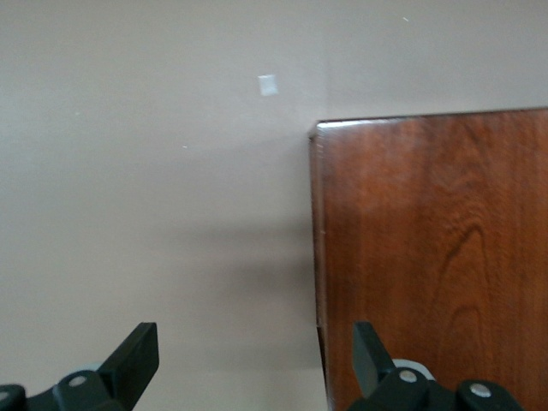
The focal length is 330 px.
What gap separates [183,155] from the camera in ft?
1.792

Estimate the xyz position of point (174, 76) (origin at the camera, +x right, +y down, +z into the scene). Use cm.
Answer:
(-16.3, -21.1, 52.5)

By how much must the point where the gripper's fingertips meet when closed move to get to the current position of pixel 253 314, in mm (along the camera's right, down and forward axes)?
(-30, 126, 428)

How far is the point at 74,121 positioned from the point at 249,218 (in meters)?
0.331

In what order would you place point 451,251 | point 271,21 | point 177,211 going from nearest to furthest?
1. point 451,251
2. point 271,21
3. point 177,211

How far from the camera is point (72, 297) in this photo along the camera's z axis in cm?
59.8

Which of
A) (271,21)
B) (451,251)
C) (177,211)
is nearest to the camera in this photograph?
(451,251)

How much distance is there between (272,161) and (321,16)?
23.2 centimetres

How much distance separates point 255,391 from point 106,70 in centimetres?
61.8

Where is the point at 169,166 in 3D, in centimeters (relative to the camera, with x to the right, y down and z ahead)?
(-17.7, -7.1, 55.1)

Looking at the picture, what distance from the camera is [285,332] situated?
59.6 centimetres

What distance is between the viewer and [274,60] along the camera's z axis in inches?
20.28

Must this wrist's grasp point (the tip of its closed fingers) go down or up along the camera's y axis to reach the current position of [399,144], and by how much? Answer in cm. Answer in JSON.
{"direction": "up", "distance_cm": 12.6}

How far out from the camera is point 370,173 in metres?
0.333

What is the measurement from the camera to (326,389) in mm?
398

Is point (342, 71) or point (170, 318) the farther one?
point (170, 318)

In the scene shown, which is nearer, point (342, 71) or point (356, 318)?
point (356, 318)

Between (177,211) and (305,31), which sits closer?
(305,31)

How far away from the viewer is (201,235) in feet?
1.869

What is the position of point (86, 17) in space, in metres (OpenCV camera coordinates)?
(-0.297, -0.299, 0.513)

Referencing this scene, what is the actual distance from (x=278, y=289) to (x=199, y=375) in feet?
0.747

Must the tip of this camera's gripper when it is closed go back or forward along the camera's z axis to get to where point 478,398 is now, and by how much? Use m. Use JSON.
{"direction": "back", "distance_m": 0.072}

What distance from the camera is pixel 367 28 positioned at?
0.503 m

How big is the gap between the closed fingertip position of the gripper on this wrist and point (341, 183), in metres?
0.207

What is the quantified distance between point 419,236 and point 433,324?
10.1 cm

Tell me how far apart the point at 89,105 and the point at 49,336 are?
43.1 centimetres

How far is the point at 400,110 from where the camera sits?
1.714 feet
